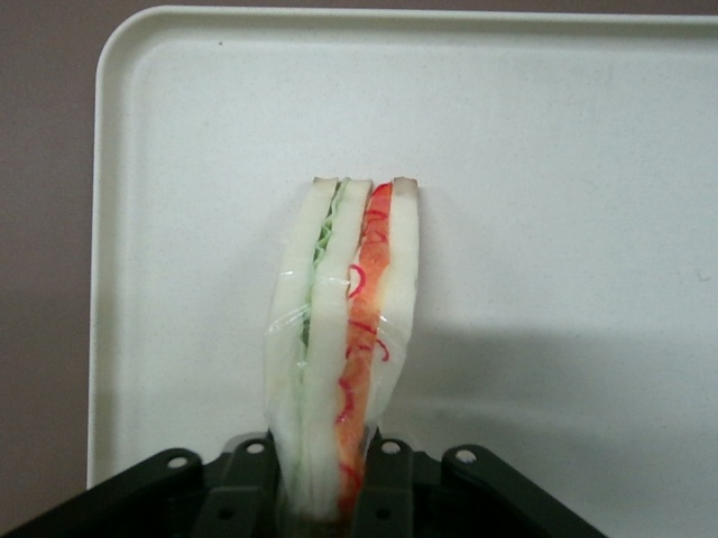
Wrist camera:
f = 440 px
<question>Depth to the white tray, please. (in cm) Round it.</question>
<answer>19 cm</answer>
